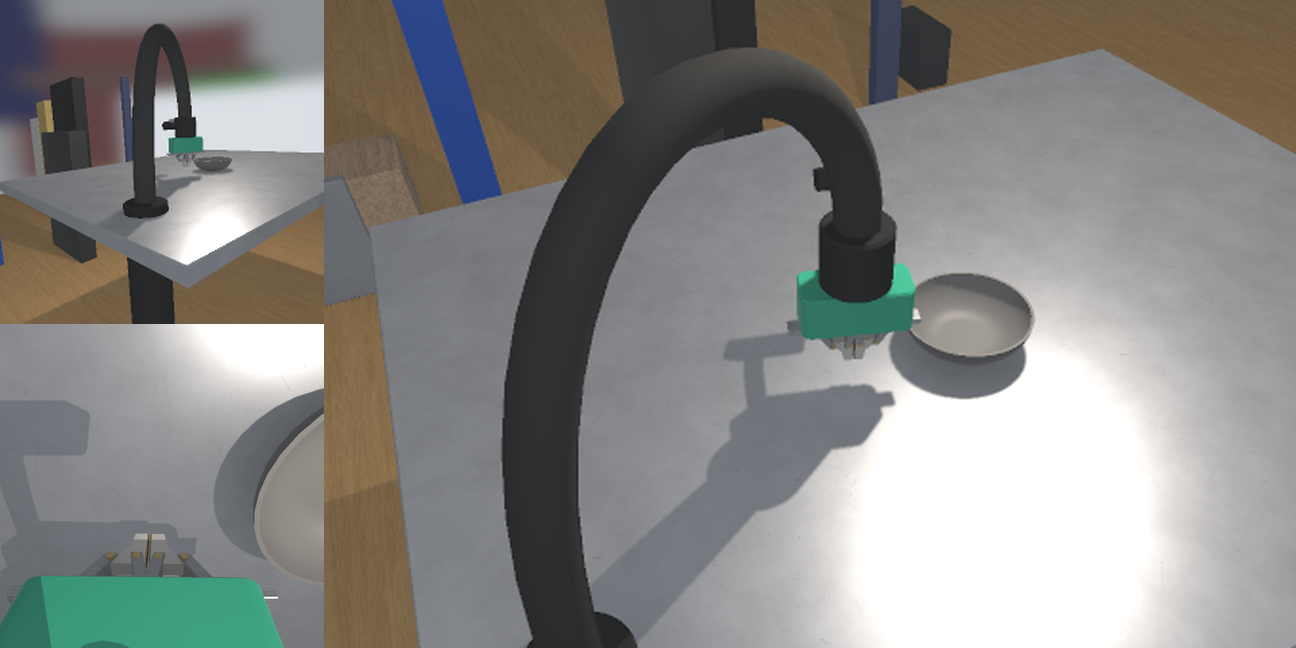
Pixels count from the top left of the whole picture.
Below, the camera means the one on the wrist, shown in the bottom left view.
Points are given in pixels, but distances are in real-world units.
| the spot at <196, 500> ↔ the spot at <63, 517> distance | 10.5 cm |
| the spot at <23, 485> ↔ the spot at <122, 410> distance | 9.4 cm |
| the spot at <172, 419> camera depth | 15.3 cm |
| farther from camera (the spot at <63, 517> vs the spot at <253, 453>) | the spot at <63, 517> |
